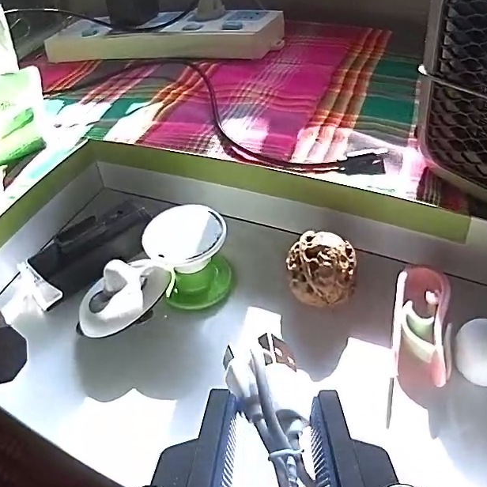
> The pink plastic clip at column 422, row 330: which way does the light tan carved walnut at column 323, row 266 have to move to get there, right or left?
right
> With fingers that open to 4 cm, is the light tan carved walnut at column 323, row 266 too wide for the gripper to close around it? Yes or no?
no
